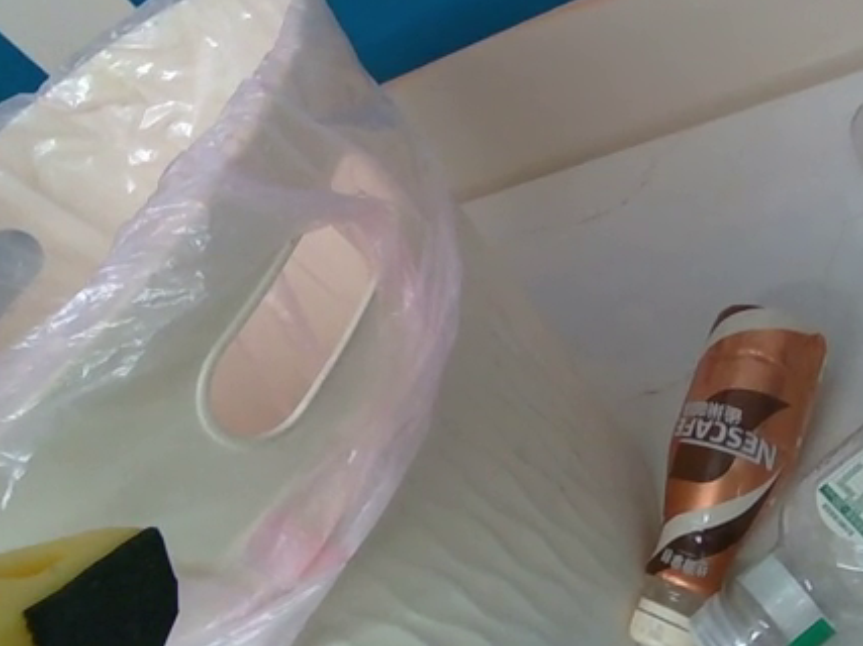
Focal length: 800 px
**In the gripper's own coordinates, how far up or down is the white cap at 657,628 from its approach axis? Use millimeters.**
Down 216mm

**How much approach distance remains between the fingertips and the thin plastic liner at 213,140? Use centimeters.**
~10.8cm

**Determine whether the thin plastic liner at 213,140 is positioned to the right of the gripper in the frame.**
No

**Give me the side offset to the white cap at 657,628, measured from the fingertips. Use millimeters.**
Right 45mm

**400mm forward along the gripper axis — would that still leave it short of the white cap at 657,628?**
No

